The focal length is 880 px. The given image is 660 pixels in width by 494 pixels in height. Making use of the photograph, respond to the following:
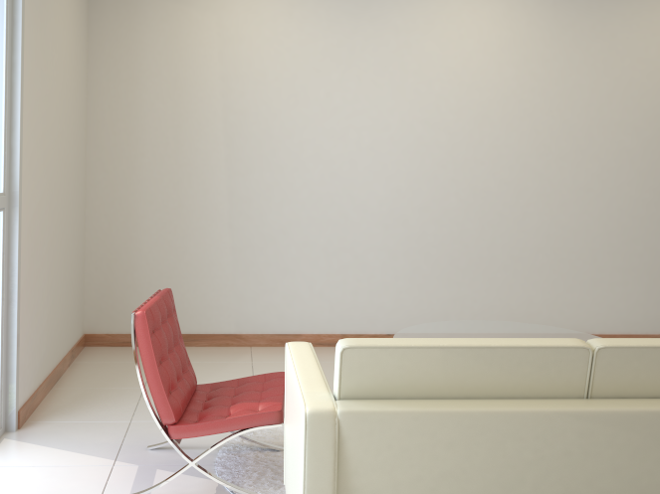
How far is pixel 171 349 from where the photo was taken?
13.5ft

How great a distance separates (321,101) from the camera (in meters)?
6.84

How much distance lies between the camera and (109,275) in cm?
680

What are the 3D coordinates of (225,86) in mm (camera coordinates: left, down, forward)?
(812, -1242, 6741)

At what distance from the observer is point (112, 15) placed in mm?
6591

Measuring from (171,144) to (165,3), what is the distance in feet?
3.61

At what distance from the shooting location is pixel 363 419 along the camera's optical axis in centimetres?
268

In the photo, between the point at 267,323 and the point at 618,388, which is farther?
the point at 267,323

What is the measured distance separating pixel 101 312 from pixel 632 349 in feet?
15.9

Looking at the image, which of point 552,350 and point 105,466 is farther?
point 105,466

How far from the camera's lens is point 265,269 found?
272 inches

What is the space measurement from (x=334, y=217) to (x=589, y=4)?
105 inches

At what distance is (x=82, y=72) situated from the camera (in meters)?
6.38

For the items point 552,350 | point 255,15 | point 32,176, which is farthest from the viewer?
point 255,15

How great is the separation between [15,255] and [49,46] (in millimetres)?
1395

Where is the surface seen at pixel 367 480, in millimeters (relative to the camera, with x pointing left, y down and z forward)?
(-110, 694, 2739)

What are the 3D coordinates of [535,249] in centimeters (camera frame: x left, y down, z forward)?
(-162, 2, 714)

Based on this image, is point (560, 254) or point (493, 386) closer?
point (493, 386)

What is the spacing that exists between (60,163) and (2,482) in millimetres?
2314

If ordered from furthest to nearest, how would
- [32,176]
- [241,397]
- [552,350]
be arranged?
1. [32,176]
2. [241,397]
3. [552,350]

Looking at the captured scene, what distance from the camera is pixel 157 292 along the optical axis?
4.35 metres

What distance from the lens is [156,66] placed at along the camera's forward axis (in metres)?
6.67

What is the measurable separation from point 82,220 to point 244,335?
1.53m
